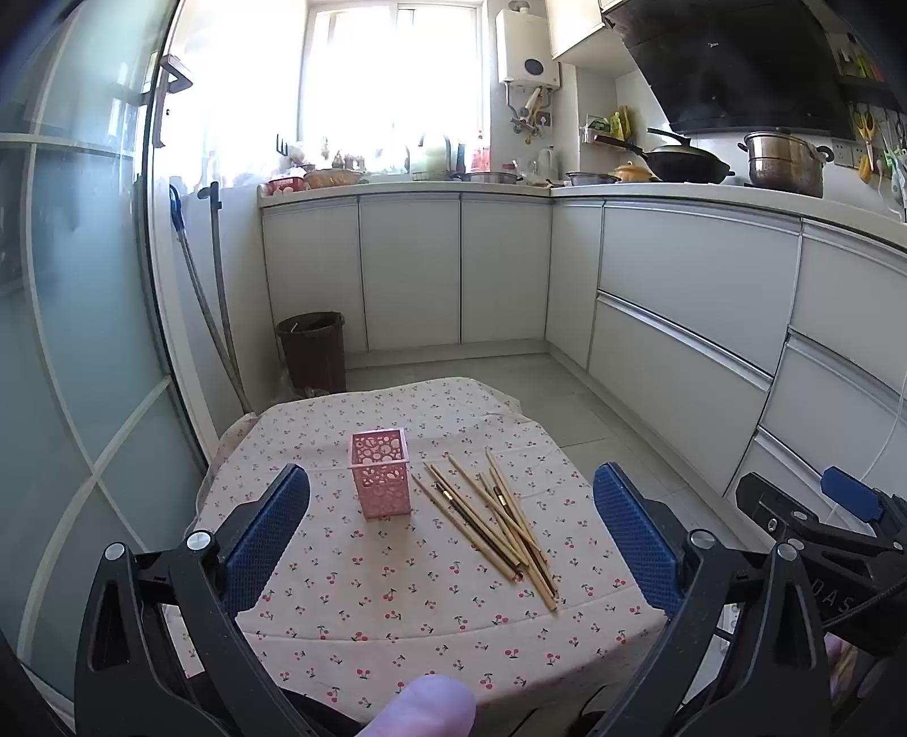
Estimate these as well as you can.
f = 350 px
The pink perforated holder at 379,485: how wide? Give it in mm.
69 millimetres
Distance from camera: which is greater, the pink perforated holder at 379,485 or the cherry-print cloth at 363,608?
I'd go with the pink perforated holder.
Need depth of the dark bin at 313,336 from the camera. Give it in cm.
111.3 centimetres, roughly.
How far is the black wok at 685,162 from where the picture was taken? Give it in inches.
I'd estimate 32.1 inches.
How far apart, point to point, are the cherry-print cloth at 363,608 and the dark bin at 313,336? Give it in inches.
My estimate is 37.7 inches.
